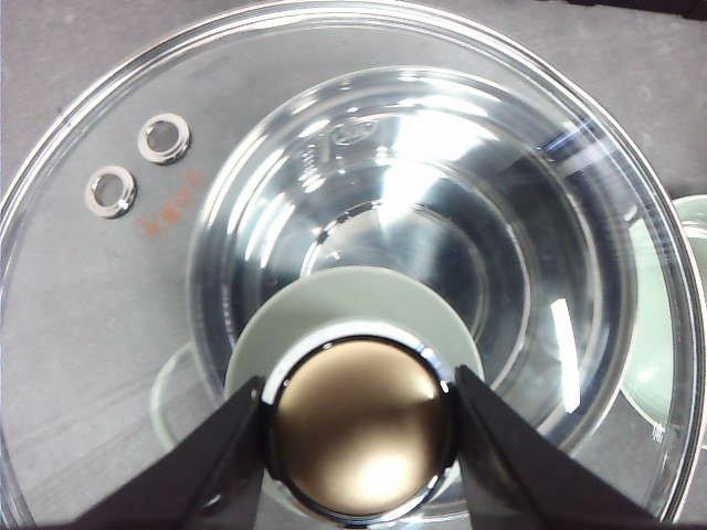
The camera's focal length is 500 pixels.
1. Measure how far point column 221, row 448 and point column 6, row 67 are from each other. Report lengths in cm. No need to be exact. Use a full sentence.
distance from point column 221, row 448 to point column 6, row 67 is roughly 47 centimetres
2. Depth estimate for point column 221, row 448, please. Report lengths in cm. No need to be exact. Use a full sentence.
In camera coordinates, point column 221, row 448 has a depth of 7 centimetres.
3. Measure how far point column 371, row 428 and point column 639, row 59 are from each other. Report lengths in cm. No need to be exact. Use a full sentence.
The direct distance between point column 371, row 428 and point column 639, row 59 works out to 49 centimetres.
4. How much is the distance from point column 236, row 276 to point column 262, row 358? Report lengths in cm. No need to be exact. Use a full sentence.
The distance separating point column 236, row 276 and point column 262, row 358 is roughly 17 centimetres.
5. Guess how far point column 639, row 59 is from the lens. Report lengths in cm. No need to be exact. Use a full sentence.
The distance from the camera to point column 639, row 59 is 46 centimetres.
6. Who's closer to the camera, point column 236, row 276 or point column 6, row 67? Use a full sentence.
Of point column 236, row 276 and point column 6, row 67, the shallower in depth is point column 236, row 276.
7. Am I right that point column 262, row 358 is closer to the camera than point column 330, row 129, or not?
yes
